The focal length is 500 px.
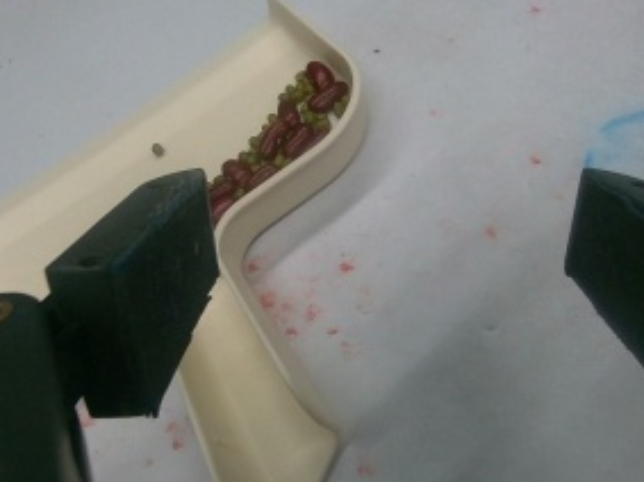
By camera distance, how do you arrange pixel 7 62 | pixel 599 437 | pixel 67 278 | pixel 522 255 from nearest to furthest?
pixel 67 278, pixel 599 437, pixel 522 255, pixel 7 62

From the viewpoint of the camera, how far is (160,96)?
0.231m

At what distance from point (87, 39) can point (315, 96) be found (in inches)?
6.52

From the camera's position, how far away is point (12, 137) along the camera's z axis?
0.256 metres

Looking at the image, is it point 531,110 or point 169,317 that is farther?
point 531,110

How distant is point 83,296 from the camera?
74 millimetres

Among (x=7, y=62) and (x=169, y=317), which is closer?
(x=169, y=317)

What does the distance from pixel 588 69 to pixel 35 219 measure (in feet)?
0.737

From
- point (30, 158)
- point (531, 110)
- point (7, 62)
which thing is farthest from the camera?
point (7, 62)

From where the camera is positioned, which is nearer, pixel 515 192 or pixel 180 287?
pixel 180 287

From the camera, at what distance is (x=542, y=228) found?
0.460 feet

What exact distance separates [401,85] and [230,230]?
3.39 inches

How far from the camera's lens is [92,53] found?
27.1 cm

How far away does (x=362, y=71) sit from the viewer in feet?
0.647

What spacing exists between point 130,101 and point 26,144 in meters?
0.057

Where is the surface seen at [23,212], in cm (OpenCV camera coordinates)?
(-12.7, -1.2, 22.3)

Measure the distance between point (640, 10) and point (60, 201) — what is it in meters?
0.240

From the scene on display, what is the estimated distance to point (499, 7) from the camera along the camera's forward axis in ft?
0.621

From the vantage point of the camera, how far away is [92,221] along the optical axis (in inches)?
8.09

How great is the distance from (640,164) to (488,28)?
8.2cm

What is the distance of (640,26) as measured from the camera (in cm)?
16.2

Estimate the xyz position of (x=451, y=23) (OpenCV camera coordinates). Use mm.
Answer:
(52, -88, 193)

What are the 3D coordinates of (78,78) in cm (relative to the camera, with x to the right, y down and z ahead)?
(-12.4, -8.4, 26.3)
